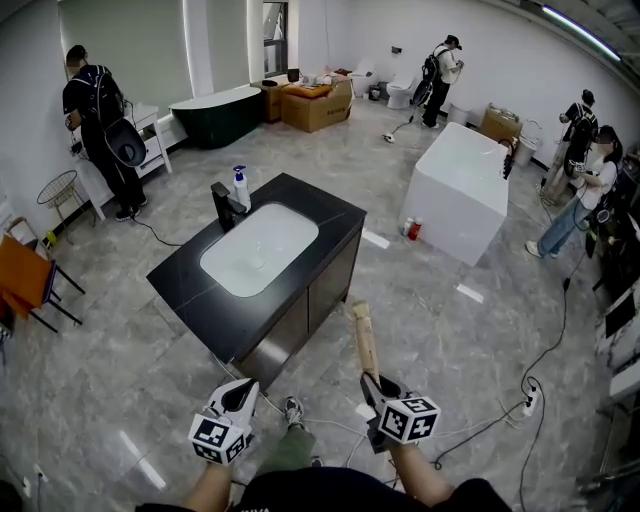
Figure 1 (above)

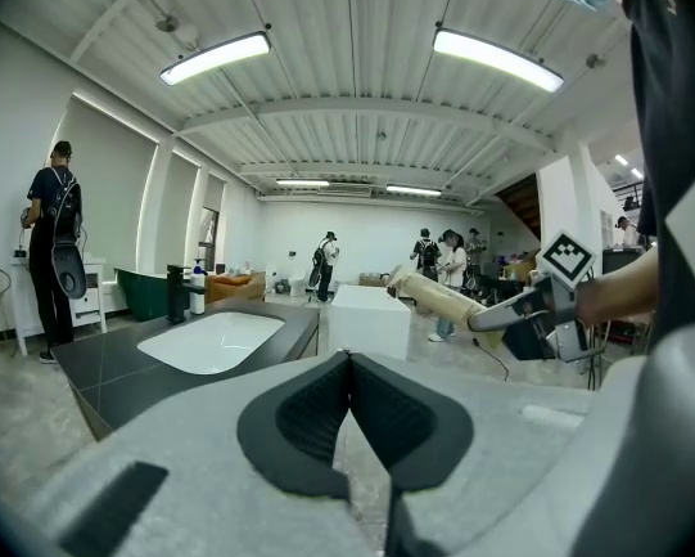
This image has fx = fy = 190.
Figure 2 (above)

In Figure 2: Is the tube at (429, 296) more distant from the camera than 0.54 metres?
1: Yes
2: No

2

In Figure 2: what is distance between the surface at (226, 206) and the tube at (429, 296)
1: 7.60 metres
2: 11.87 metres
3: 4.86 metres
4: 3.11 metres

3

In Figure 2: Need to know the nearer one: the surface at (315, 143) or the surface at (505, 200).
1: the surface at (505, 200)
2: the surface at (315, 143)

2

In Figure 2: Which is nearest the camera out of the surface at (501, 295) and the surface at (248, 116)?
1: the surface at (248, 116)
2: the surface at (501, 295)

1

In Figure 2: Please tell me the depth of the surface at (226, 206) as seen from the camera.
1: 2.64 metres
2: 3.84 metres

2

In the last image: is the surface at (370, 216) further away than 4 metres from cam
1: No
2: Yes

2

